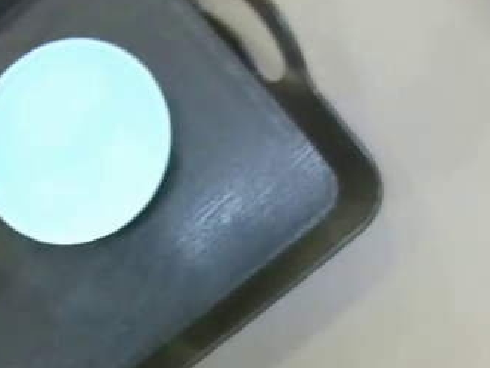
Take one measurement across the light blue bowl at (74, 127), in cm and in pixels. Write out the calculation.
Actual size ≈ 11.5 cm
Opposite edges: (72, 39), (72, 244)
Size in the image = 244 - 39 = 205 px
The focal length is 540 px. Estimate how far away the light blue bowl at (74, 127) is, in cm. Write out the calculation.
Depth = focal length * actual size / size in the image = 540 * 11.5 / 205 = 30.3 cm
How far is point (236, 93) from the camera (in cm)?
32.9
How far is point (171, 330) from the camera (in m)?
0.33
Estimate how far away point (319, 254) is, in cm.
30.3
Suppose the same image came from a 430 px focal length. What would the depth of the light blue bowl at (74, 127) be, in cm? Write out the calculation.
Depth = focal length * actual size / size in the image = 430 * 11.5 / 205 = 24.1 cm
